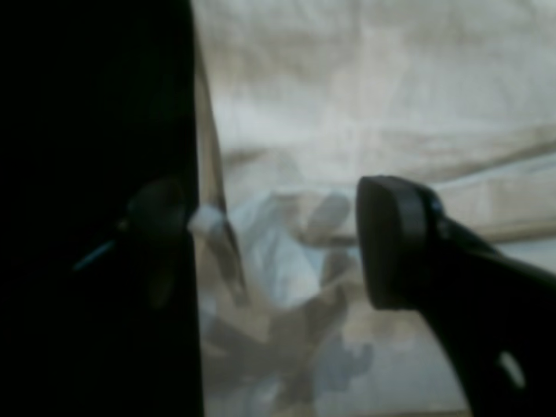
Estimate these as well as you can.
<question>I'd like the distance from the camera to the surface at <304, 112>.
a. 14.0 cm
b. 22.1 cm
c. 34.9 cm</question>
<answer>a</answer>
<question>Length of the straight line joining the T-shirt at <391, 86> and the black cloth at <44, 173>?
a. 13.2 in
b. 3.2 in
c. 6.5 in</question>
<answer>c</answer>
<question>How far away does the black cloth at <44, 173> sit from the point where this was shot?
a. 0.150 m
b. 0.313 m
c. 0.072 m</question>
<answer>a</answer>
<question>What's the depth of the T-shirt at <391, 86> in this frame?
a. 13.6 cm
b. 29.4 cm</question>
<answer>a</answer>
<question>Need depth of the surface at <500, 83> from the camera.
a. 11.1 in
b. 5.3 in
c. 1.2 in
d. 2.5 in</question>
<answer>b</answer>
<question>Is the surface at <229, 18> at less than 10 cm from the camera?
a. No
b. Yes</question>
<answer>a</answer>
